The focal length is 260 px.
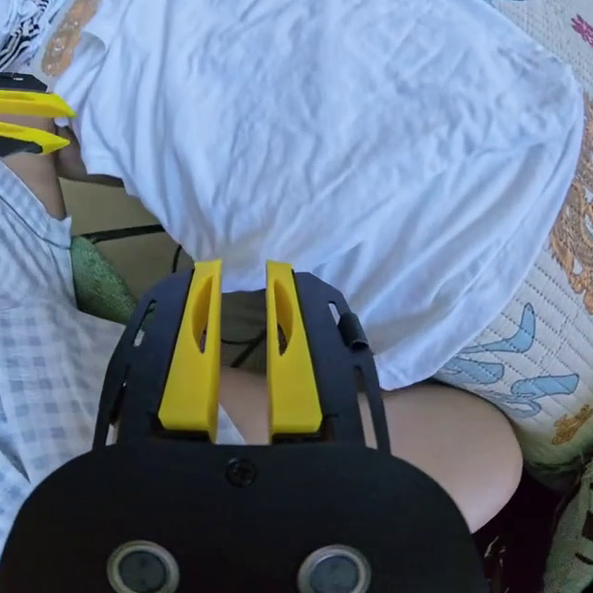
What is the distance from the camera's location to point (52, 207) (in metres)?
0.24

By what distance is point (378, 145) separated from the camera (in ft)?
0.49

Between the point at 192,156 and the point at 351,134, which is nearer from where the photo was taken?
the point at 351,134

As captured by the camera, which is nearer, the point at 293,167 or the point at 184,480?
the point at 184,480

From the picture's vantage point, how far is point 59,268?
0.758ft

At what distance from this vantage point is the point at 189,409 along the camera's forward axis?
60mm

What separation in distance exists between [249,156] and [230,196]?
0.04 meters

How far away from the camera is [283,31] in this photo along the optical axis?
0.14m

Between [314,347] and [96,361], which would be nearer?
[314,347]

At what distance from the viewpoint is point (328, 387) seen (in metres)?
0.07

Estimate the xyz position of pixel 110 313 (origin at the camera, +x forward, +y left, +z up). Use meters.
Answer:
(0.244, 0.205, -0.024)

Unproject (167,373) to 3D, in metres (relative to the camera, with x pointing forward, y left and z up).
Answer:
(0.067, 0.035, -0.023)

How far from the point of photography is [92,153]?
0.728ft

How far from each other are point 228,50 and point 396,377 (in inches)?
11.71

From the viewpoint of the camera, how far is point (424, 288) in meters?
0.17

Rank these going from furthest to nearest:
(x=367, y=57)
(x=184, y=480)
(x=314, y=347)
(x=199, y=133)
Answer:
(x=199, y=133)
(x=367, y=57)
(x=314, y=347)
(x=184, y=480)

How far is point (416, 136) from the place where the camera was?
143 millimetres

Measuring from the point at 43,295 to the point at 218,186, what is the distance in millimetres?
215

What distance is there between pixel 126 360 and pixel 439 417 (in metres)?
0.23

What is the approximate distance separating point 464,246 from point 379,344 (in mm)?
89

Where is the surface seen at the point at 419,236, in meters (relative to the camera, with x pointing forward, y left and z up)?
(0.159, -0.080, 0.036)

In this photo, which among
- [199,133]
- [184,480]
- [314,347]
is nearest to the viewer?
[184,480]

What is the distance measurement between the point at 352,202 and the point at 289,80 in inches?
4.10
